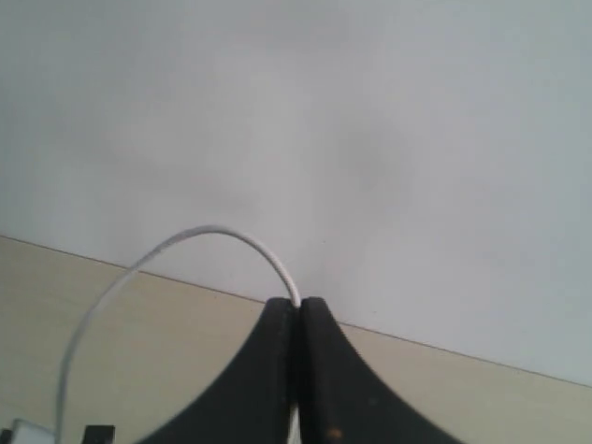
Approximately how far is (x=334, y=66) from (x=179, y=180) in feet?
1.021

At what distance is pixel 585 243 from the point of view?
1.861 ft

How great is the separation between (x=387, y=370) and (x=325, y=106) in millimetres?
411

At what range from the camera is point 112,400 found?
668mm

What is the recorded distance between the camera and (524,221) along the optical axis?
575 millimetres

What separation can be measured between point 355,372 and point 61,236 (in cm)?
92.5

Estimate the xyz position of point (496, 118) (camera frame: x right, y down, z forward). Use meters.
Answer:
(0.223, -0.116, 0.514)

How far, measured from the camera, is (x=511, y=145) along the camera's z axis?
526 mm

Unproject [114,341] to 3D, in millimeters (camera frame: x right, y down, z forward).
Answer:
(-290, 191, 749)

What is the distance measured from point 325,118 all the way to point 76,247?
0.586 metres

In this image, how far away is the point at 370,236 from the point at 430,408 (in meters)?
0.256

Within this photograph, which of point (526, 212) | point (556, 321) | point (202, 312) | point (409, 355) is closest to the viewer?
point (526, 212)

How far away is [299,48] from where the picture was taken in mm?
536

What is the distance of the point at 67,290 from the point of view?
83.5cm

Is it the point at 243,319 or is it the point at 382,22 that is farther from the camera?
the point at 243,319

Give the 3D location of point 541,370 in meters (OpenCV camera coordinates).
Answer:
(0.369, 0.223, 0.711)

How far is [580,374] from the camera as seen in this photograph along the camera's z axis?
692mm

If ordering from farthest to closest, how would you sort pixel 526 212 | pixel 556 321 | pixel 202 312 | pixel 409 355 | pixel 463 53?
pixel 202 312
pixel 409 355
pixel 556 321
pixel 526 212
pixel 463 53

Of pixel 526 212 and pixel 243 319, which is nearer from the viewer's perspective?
pixel 526 212

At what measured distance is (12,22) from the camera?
0.641 meters

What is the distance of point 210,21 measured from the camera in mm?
550

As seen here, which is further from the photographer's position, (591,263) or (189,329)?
(189,329)
